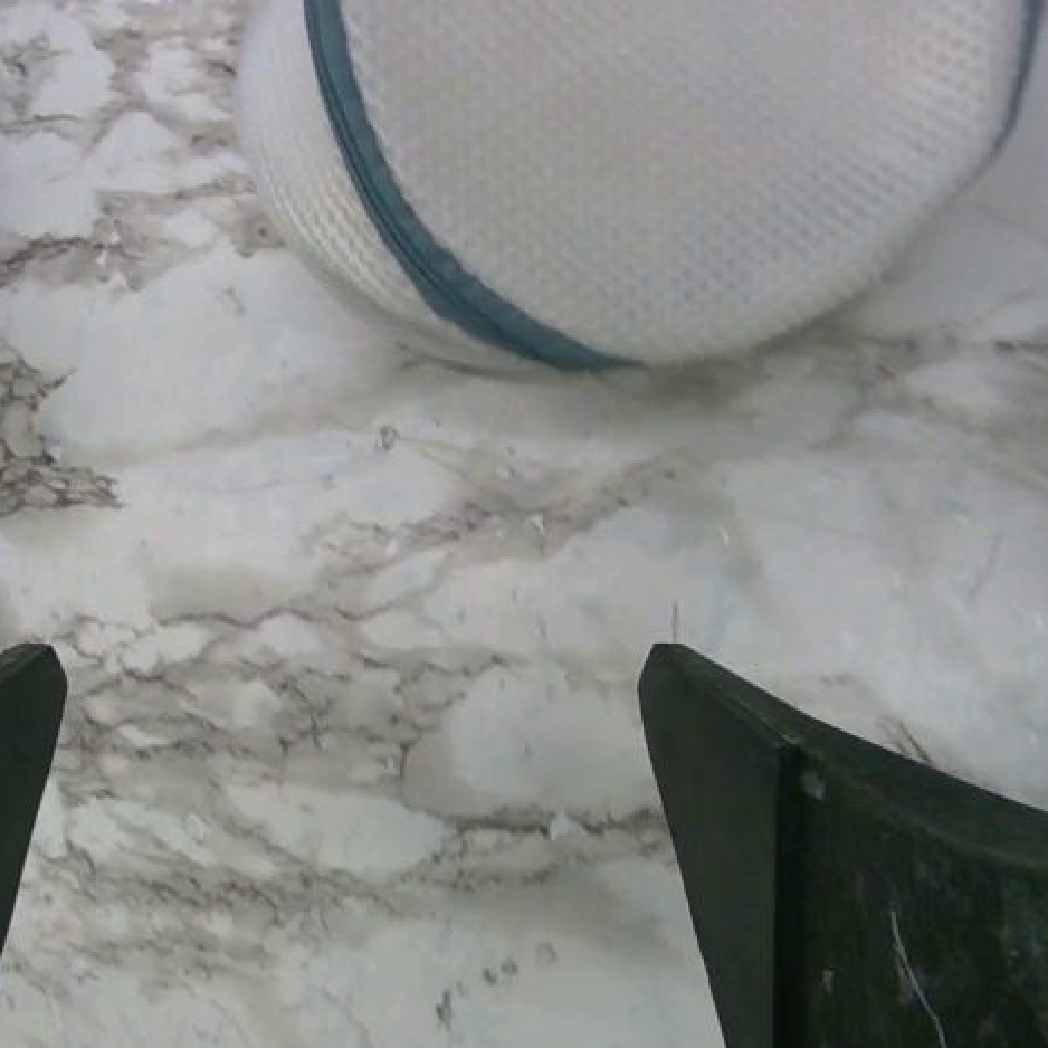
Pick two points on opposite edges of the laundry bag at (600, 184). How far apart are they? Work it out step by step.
Actual size: about 16.4 cm
Endpoints: (258, 184), (966, 184)
Apparent size = 966 - 258 = 708 px
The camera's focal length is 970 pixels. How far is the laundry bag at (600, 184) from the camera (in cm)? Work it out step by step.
Depth = focal length * actual size / apparent size = 970 * 16.4 / 708 = 22.5 cm
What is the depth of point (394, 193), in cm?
19.4
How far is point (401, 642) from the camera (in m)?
0.309
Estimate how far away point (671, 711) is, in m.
0.139
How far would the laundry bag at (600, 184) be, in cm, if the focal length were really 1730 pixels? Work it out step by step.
Depth = focal length * actual size / apparent size = 1730 * 16.4 / 708 = 40.1 cm
